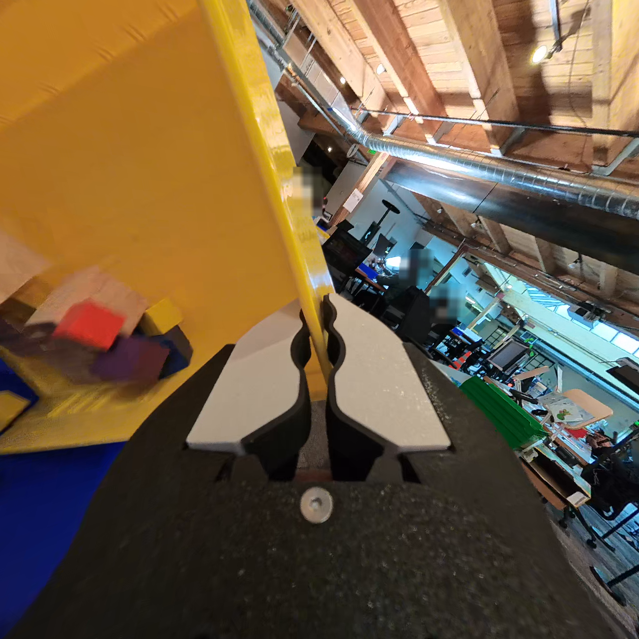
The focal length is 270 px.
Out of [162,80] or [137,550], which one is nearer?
[137,550]

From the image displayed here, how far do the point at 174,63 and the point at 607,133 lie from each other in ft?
11.725

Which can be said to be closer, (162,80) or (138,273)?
(162,80)

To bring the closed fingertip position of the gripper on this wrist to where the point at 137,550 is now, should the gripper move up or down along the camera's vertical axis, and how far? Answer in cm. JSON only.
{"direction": "down", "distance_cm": 4.7}

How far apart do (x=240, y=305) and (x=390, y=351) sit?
0.447ft

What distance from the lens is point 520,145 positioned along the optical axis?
3572mm

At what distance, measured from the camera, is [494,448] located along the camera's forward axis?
0.207 ft

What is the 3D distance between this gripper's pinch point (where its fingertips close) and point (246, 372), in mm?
70

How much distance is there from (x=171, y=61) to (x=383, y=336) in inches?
6.85

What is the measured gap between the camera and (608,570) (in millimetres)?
2470

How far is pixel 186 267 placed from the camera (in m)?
0.192

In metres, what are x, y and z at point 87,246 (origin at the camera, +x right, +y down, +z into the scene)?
(-0.167, -0.053, 0.194)

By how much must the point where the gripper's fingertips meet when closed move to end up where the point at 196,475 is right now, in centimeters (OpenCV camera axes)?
(-2.5, 4.3, -8.6)

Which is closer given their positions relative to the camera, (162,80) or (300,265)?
(300,265)

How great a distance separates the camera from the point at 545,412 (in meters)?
1.957

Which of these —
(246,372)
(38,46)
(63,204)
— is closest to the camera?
(246,372)

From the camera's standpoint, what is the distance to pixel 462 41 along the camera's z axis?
262.5 cm

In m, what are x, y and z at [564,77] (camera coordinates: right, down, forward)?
(2.432, -2.402, 2.660)

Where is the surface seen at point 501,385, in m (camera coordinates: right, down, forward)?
(1.566, 0.565, 2.305)

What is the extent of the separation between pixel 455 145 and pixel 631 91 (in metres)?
2.299

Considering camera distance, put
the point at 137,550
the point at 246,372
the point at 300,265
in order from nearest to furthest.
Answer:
the point at 137,550 → the point at 246,372 → the point at 300,265

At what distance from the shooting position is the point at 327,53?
166.95 inches

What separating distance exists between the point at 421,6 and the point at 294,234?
15.363 ft

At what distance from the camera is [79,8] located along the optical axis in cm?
12.7

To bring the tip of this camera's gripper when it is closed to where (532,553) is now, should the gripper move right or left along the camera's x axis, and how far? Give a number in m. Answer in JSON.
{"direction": "right", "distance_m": 0.038}

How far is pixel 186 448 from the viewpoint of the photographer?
0.062m

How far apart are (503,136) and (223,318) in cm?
477.8
